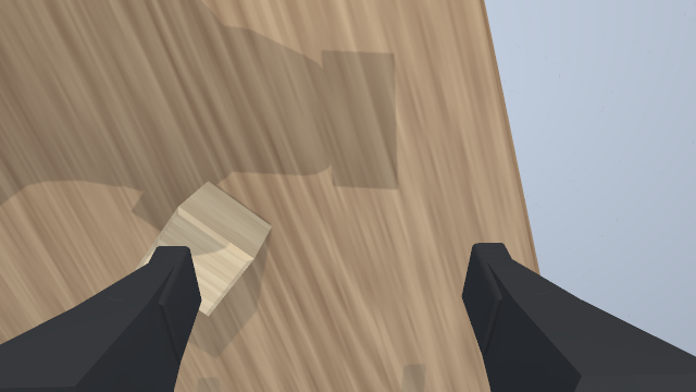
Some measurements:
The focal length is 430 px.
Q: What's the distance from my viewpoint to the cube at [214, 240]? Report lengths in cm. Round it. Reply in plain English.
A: It's roughly 14 centimeters from the lens.
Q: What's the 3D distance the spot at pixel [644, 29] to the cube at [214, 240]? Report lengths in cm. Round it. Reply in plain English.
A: 87 centimeters or so.
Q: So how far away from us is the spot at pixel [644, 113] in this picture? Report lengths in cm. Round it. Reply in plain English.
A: Roughly 79 centimeters.
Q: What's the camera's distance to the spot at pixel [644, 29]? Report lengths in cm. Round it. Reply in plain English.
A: I'd say 74 centimeters.
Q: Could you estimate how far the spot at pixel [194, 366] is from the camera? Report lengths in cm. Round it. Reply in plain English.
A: Its depth is about 19 centimeters.
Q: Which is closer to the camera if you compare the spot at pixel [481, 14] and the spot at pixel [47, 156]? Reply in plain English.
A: The spot at pixel [481, 14] is nearer the lens.
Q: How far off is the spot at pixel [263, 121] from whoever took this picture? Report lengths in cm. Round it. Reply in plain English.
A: Looks like 15 centimeters.
